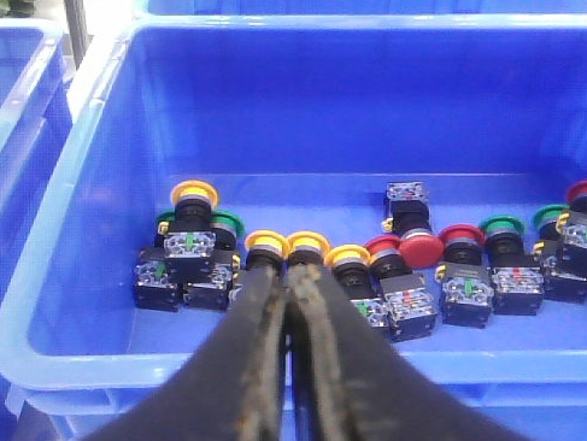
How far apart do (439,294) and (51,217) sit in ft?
0.978

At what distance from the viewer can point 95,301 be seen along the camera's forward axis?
0.365 m

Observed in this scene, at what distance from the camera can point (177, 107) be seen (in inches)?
20.37

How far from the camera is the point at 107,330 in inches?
15.30

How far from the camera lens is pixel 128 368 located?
250mm

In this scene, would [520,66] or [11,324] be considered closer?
[11,324]

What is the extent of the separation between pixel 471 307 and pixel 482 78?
7.77 inches

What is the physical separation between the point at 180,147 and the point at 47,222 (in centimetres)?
25.3

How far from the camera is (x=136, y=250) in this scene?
1.521ft

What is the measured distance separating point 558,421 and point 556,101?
1.062 feet

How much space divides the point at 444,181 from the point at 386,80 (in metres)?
0.129

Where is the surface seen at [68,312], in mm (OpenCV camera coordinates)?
(-119, 48, 317)

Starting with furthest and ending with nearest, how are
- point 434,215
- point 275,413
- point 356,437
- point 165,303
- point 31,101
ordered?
point 434,215 → point 165,303 → point 31,101 → point 275,413 → point 356,437

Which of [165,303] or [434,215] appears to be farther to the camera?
[434,215]

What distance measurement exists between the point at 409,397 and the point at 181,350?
384 mm

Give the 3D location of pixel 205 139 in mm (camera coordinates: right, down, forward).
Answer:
(-82, -76, 544)

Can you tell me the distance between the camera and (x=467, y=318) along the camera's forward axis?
45.6cm

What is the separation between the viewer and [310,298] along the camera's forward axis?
0.356 feet

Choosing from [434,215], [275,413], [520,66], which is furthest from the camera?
[434,215]

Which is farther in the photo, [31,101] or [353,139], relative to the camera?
[353,139]

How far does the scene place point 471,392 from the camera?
27.2 centimetres

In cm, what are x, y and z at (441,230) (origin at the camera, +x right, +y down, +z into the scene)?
(13.2, 0.9, 53.1)

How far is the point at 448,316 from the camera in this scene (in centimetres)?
45.7
